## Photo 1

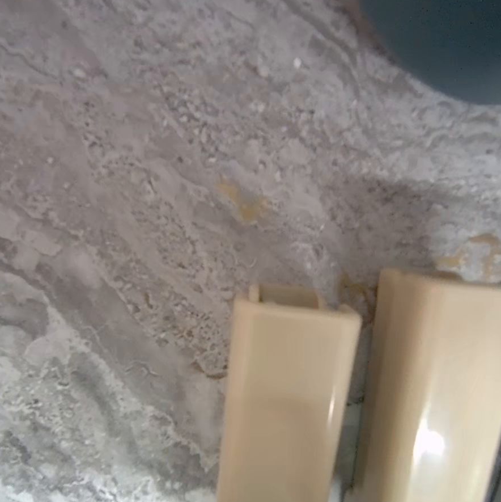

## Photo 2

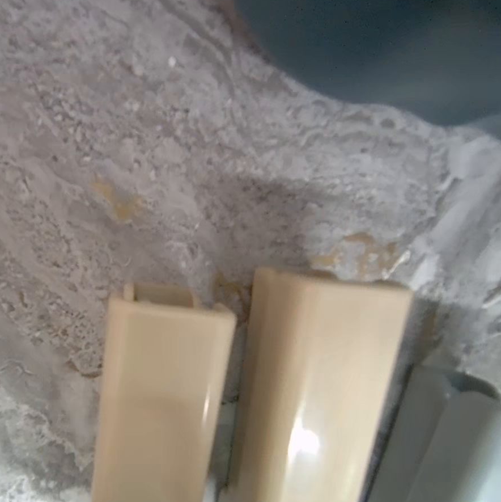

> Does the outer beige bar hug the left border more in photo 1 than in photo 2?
no
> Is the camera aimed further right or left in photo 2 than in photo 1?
right
